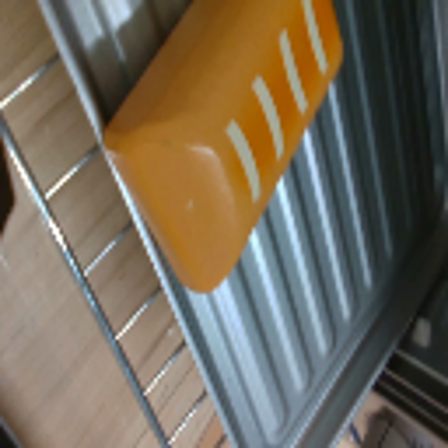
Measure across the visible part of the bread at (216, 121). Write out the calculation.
Real span ≈ 5.2 cm
Edges: (141, 81), (289, 160)
Span in the image = √((289 - 141)² + (160 - 81)²) = 168 px
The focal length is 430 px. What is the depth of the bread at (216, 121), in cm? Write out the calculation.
Depth = focal length × real span / span in the image = 430 × 5.2 / 168 = 13.3 cm
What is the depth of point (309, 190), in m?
0.206
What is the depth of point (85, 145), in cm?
24.7
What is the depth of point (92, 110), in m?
0.136
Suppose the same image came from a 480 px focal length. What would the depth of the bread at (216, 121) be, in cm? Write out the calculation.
Depth = focal length × real span / span in the image = 480 × 5.2 / 168 = 14.9 cm
